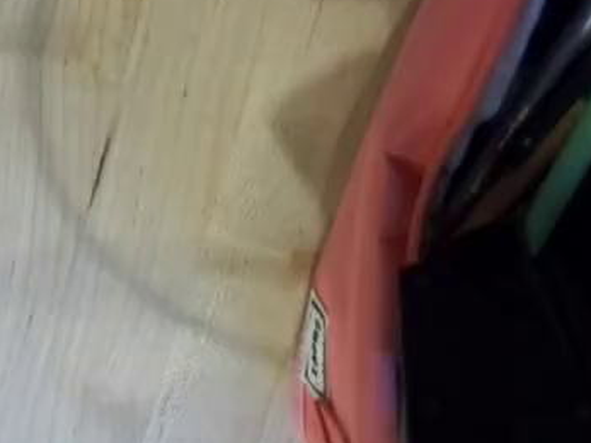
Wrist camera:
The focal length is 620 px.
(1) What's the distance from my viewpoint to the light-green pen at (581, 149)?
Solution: Around 17.9 cm
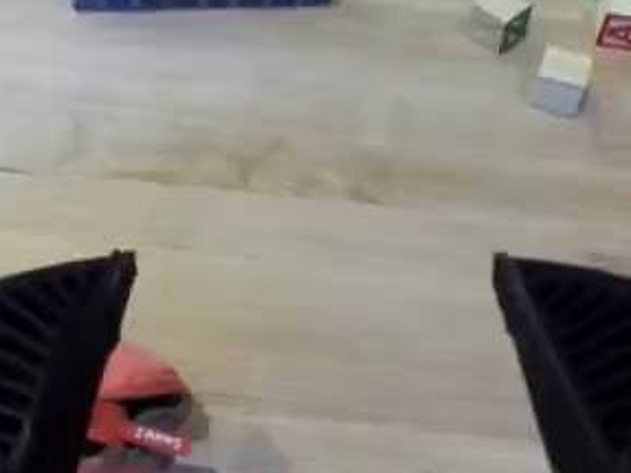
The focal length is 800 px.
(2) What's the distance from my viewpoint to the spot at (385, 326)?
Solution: Around 44.5 cm
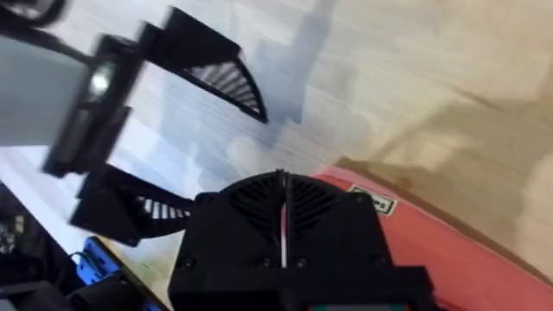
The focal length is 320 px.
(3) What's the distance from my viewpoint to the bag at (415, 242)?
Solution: Around 21.7 cm
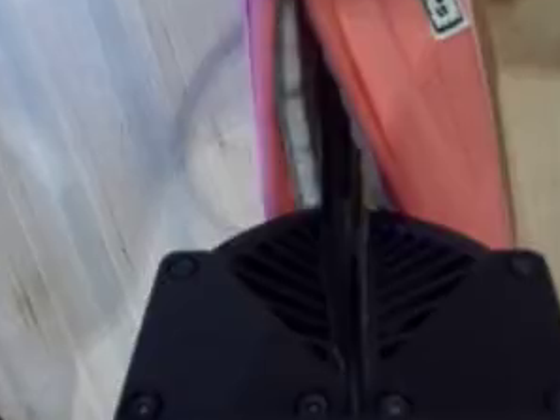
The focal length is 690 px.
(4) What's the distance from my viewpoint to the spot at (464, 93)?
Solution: Around 21.5 cm
